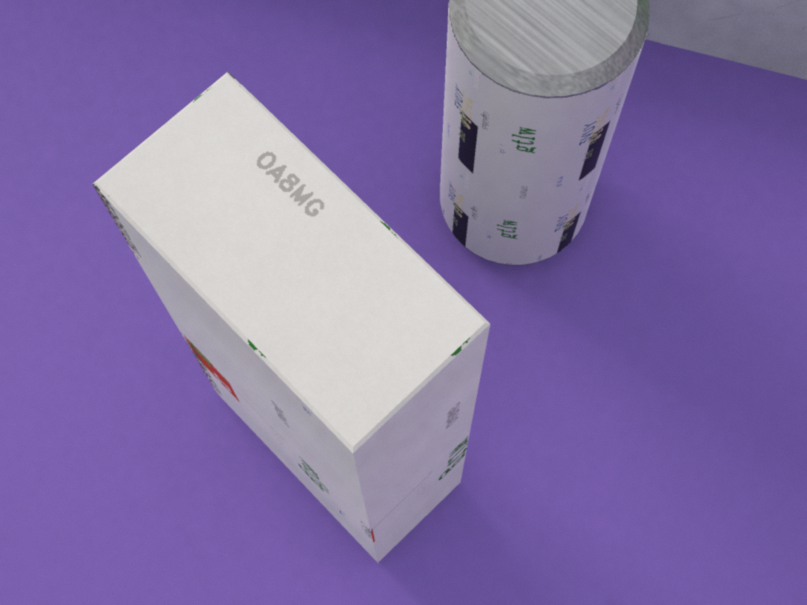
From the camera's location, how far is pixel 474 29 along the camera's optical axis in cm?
32.7

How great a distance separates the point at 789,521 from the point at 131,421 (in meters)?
0.224

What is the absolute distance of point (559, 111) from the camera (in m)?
0.333

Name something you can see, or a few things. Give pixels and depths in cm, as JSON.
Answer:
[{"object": "box", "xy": [304, 310], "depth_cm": 25.6}]

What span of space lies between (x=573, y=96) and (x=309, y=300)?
10.7 cm

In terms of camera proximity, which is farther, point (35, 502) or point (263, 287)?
point (35, 502)

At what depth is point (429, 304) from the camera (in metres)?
0.257

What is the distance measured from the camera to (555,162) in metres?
0.364

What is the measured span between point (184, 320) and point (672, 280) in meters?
0.193

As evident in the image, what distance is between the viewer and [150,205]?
26.4 centimetres

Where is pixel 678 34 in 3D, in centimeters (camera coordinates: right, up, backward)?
(10.2, 10.0, -46.8)

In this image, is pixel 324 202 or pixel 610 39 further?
pixel 610 39

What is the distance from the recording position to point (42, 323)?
0.443 metres

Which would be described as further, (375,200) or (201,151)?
(375,200)

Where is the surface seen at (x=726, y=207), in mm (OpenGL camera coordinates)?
(116, 34, -455)

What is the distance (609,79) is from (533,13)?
0.026 m

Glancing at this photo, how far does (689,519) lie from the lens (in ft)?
1.376

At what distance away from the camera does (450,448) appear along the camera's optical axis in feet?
1.134
